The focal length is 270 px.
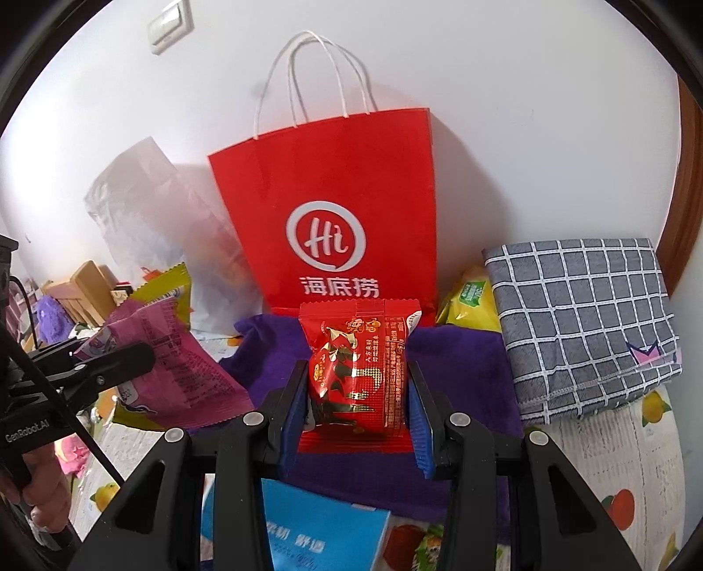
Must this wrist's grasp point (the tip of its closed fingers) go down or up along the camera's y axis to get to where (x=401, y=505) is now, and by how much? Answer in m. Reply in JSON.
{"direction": "down", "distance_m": 0.131}

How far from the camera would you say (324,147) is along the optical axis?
8.21 inches

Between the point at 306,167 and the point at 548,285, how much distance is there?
0.315m

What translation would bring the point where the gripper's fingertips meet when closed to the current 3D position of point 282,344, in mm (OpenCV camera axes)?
(-107, 28, 239)

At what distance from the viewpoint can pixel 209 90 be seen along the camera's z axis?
0.249 meters

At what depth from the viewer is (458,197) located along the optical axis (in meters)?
0.315

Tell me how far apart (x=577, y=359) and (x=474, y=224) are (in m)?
0.221

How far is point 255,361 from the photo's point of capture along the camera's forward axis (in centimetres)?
34.4

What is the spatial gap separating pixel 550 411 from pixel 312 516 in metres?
0.239

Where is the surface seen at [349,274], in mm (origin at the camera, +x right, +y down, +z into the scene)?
(-9, -27, 295)

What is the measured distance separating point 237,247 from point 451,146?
31.9cm

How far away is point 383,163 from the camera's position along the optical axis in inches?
8.23

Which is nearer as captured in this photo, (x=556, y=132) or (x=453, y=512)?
(x=453, y=512)

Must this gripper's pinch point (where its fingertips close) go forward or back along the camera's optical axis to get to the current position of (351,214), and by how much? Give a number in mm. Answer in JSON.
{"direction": "forward", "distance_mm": 117}

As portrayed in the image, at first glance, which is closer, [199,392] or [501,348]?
[199,392]

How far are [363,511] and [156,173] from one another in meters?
0.416

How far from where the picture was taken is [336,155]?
0.211 meters

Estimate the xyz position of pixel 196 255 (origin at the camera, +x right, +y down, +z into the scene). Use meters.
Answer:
(-0.206, -0.056, 0.301)

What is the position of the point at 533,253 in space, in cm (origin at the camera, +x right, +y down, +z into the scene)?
(23.2, -6.0, 29.9)

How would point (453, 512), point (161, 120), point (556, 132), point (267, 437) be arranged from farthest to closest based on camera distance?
point (161, 120)
point (556, 132)
point (267, 437)
point (453, 512)

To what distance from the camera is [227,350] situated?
0.379 meters

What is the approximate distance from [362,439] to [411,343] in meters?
0.232

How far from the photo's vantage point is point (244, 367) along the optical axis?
326 millimetres

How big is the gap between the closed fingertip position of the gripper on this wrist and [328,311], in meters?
0.036

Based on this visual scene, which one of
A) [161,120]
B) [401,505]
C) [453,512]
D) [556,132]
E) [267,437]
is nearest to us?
[453,512]

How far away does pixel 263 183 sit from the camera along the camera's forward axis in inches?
9.45

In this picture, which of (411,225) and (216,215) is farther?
(216,215)
